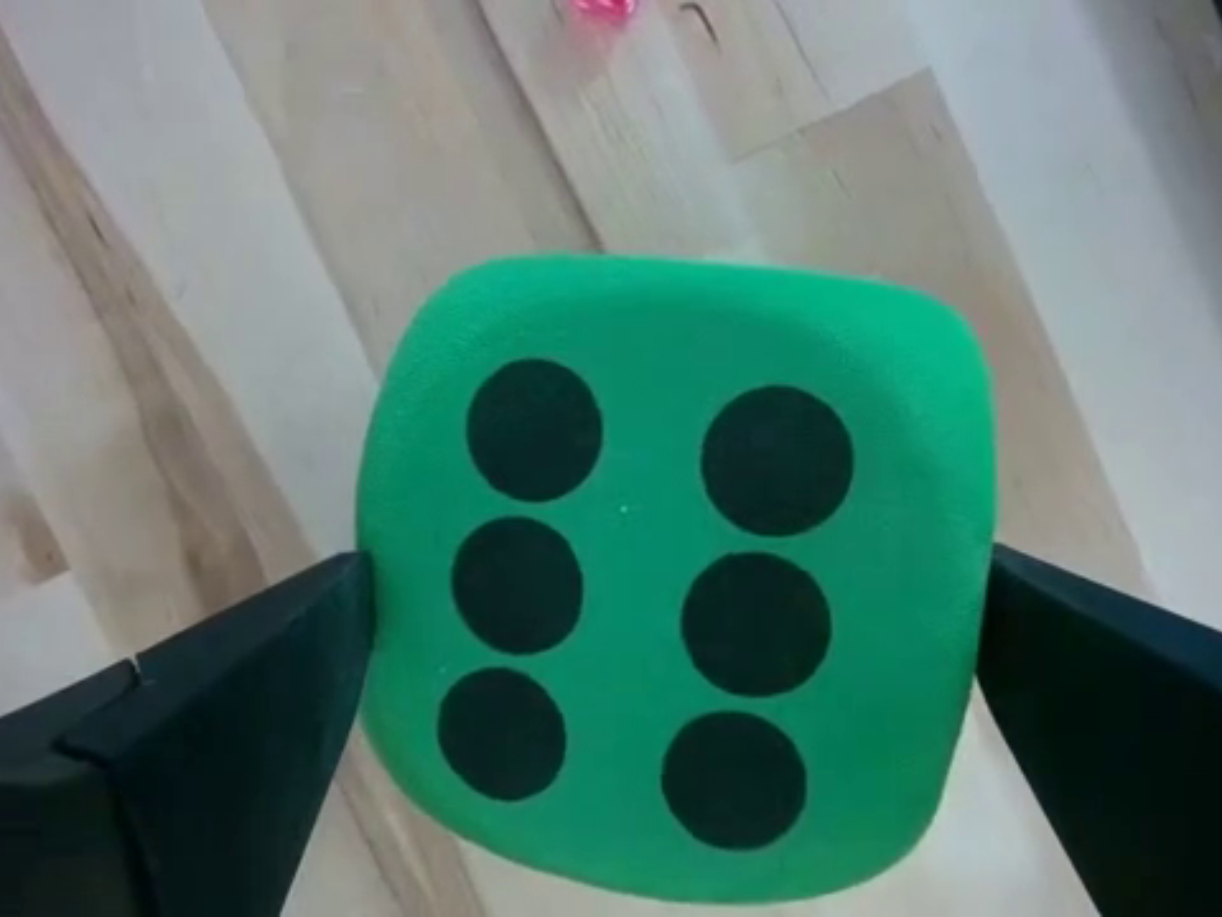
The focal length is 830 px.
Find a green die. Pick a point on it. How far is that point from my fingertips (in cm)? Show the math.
Where the fingertips would meet: at (685, 598), depth ≈ 10.9 cm
Green die: at (675, 505), depth ≈ 9.9 cm
Ahead = object depth − fingertip depth = 9.9 − 10.9 = -1.0 cm
Right of the fingertips ≈ -0.2 cm
Down from the fingertips ≈ -1.3 cm
Distance = √(ahead² + right² + down²) = √((-1.0)² + (-0.2)² + (-1.3)²) = 1.7 cm
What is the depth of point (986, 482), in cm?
9.6
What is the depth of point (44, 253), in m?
0.186
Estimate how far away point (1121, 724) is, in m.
0.078
